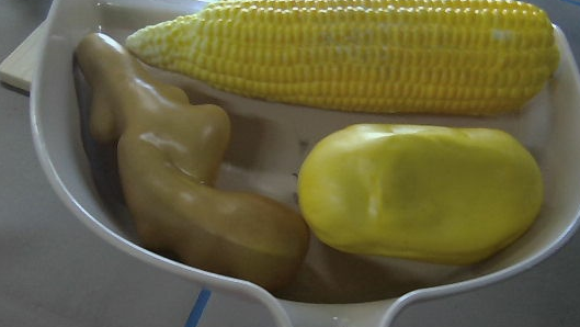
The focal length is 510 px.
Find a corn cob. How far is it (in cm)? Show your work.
Pixel: (381, 54)
Edges: (129, 50), (558, 56)
Span in the image = sqrt((558 - 129)**2 + (56 - 50)**2) = 429 px
True span ~ 18.0 cm
Depth = focal length * true span / span in the image = 510 * 18.0 / 429 = 21.4 cm
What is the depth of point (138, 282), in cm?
47.1
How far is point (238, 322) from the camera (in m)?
0.47
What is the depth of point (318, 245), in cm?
19.8
